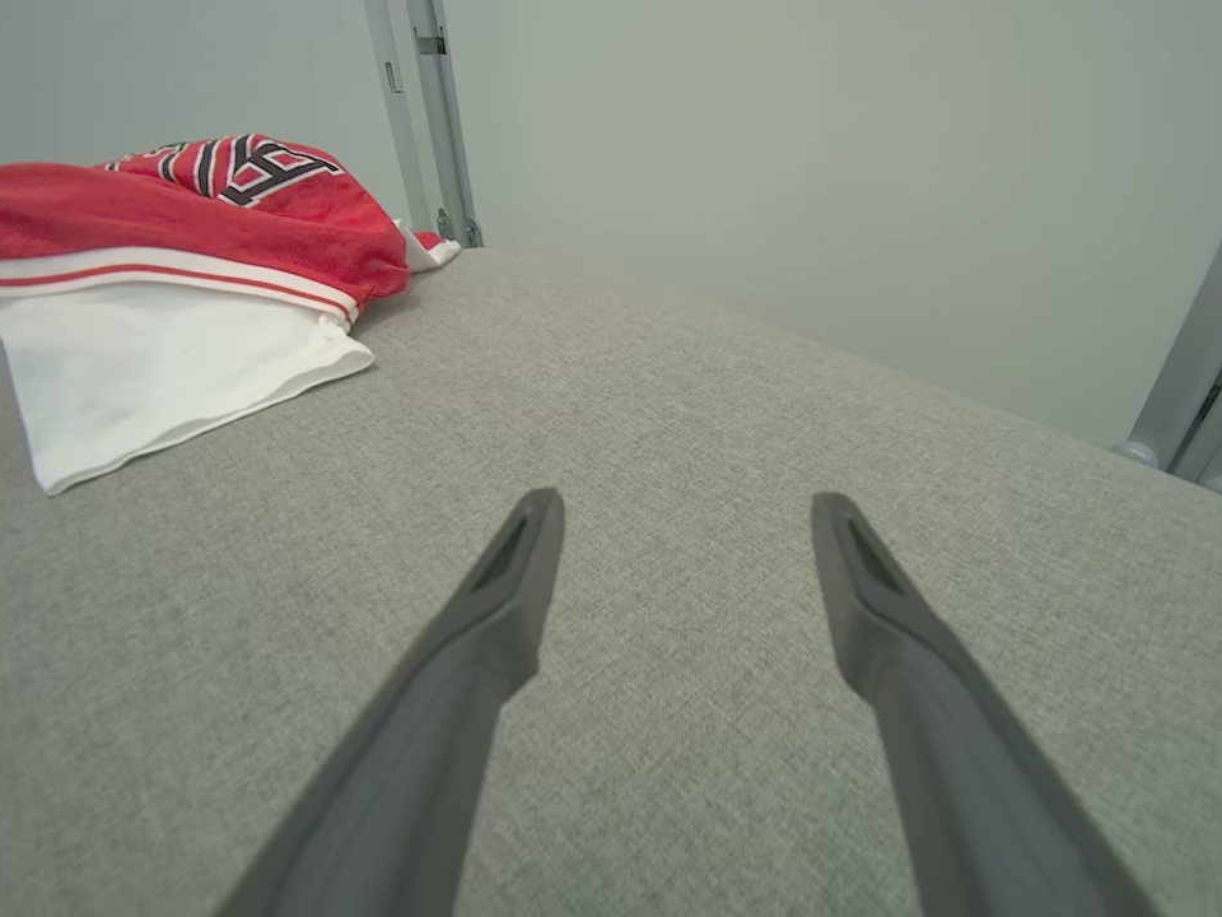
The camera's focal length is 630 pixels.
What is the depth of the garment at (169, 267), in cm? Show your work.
Actual span ≈ 17.8 cm
Edges: (0, 336), (362, 189)
Apparent span = sqrt((362 - 0)^2 + (336 - 189)^2) = 391 px
Depth = focal length * actual span / apparent span = 630 * 17.8 / 391 = 28.7 cm
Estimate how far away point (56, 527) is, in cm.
21.4
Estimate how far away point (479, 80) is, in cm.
86.5
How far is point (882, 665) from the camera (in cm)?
7.9
